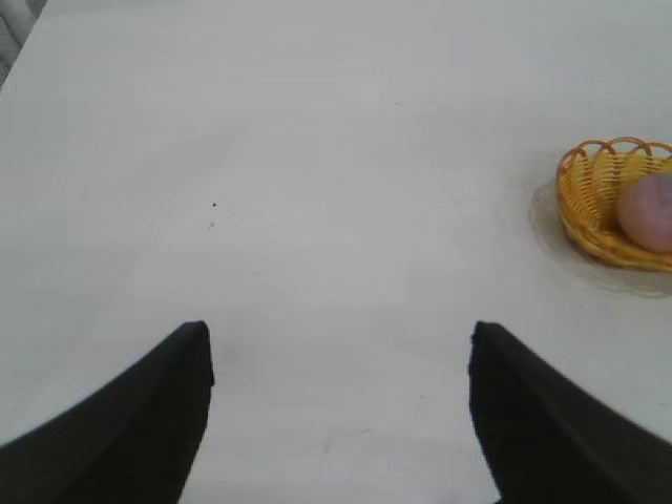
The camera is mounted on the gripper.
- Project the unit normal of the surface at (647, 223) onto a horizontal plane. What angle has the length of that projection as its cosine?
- 23°
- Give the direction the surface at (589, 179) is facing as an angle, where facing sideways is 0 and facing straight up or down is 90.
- 44°
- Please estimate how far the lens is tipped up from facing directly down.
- 34°
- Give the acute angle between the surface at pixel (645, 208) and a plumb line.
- 34°
